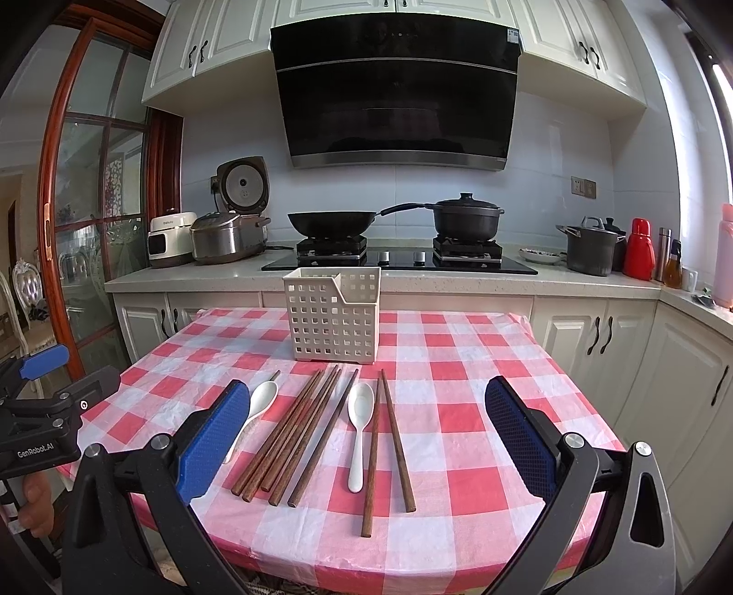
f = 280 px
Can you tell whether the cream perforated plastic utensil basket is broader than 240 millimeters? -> Nope
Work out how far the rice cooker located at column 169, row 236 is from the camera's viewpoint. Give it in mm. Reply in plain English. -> The z-distance from the camera to the rice cooker located at column 169, row 236 is 939 millimeters.
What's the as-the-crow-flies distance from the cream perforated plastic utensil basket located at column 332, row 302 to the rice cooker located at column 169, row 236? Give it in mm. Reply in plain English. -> Going straight from the cream perforated plastic utensil basket located at column 332, row 302 to the rice cooker located at column 169, row 236 covers 960 millimeters.
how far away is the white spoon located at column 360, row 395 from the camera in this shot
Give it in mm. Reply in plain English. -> In this image, the depth of the white spoon located at column 360, row 395 is roughly 359 millimeters.
